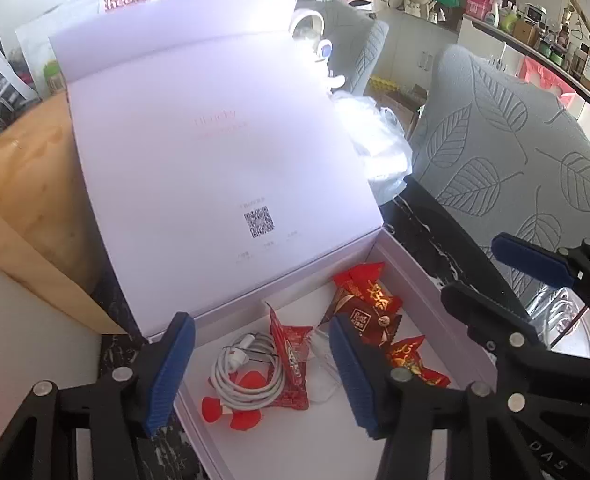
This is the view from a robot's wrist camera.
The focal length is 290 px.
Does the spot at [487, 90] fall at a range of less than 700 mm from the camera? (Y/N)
Y
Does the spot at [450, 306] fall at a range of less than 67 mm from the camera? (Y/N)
N
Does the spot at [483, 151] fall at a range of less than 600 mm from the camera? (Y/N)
Y
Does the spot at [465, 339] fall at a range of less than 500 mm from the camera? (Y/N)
Y
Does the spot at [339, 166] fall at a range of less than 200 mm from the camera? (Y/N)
N
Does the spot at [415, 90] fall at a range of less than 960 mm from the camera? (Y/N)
N
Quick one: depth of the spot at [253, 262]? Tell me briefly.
Approximately 209 mm.
